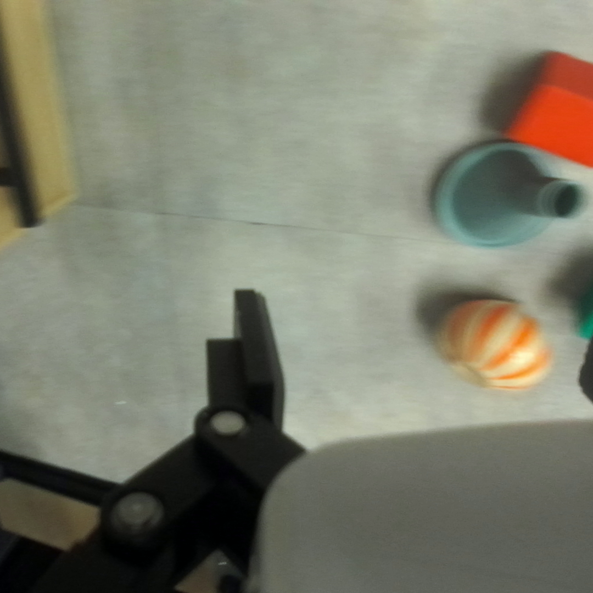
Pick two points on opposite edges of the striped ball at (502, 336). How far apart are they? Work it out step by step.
Actual span ≈ 4.4 cm
Opposite edges: (470, 379), (522, 311)
Span in the image = √((522 - 470)² + (379 - 311)²) = 86 px
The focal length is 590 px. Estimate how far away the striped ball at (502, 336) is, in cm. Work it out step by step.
Depth = focal length × actual span / span in the image = 590 × 4.4 / 86 = 30.2 cm
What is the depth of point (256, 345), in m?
0.124
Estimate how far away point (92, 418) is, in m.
0.533
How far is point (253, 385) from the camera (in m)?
0.113
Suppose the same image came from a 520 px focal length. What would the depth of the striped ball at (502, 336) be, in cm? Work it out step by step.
Depth = focal length × actual span / span in the image = 520 × 4.4 / 86 = 26.6 cm
